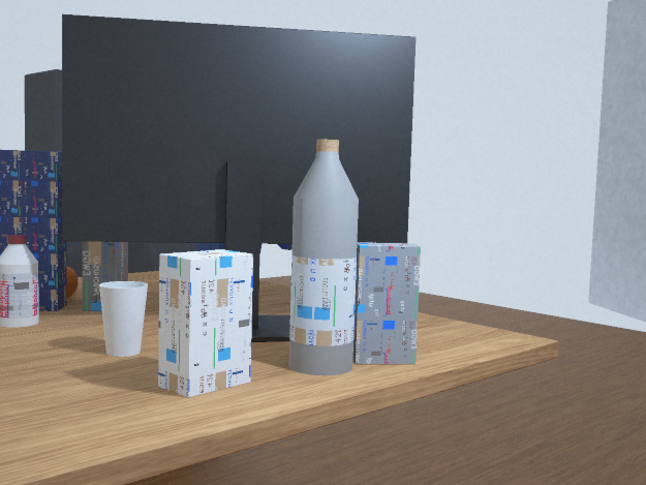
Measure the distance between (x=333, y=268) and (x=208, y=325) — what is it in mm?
186

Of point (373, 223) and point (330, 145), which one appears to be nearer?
point (330, 145)

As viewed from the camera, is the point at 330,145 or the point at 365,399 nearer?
the point at 365,399

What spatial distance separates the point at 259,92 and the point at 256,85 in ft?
0.041

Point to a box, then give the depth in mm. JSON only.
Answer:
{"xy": [387, 303], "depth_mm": 1045}

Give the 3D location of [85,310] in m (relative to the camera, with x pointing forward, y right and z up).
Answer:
(1.366, -0.436, -0.125)

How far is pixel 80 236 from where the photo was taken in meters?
1.179

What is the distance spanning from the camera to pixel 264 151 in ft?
3.991

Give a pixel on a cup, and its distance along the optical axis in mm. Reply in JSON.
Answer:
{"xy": [123, 316], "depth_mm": 1041}

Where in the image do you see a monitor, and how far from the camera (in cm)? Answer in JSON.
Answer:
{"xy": [227, 132], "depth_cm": 120.3}

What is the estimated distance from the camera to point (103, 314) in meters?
1.052

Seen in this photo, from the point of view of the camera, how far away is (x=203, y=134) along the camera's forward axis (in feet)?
3.926

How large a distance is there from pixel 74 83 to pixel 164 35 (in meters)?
0.158

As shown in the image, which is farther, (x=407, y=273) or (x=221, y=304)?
(x=407, y=273)

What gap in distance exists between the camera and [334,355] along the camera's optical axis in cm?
98.7

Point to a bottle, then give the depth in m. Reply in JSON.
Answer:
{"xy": [17, 284], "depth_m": 1.212}

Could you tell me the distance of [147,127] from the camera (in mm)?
1180

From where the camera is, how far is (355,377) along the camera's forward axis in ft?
3.215

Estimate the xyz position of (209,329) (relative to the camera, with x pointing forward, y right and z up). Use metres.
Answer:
(0.887, -0.135, -0.103)

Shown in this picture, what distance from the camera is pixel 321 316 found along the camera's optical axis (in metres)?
0.978

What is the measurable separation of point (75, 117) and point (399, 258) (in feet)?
1.805
